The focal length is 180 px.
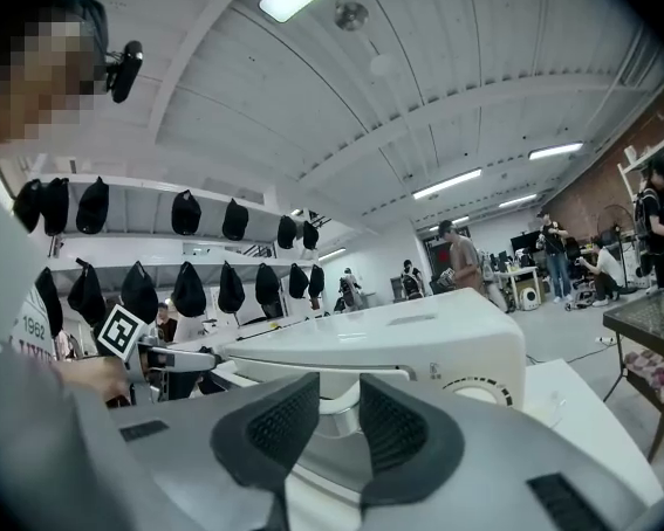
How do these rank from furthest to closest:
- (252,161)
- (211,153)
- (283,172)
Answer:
(283,172)
(252,161)
(211,153)

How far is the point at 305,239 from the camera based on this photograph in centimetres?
154.5

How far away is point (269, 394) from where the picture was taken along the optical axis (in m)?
0.07

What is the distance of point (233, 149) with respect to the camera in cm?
171.7

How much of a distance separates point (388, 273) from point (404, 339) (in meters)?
4.72

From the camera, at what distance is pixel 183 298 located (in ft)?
2.14

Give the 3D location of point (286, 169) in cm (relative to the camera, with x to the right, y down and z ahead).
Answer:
(-63.3, -134.6, 229.5)

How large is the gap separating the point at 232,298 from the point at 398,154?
9.288 feet

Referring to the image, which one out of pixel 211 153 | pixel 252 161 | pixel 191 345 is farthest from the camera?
pixel 252 161

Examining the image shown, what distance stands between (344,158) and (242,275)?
1899mm

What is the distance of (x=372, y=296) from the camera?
4.66 m

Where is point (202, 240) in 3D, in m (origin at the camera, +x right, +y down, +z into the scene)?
(-1.129, -0.240, 1.357)

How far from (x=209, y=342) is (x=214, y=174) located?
1.85 m

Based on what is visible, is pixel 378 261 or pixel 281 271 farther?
pixel 378 261

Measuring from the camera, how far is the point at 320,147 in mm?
2063

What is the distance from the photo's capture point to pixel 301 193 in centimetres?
264.9

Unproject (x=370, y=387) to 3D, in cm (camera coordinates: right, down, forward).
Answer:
(2.1, 6.6, 8.1)

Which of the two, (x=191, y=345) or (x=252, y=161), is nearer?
(x=191, y=345)

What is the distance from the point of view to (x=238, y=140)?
64.48 inches

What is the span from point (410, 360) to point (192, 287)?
0.93 metres

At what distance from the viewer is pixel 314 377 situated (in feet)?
0.30

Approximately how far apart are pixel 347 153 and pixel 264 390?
253.2 centimetres

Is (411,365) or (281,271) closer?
(411,365)
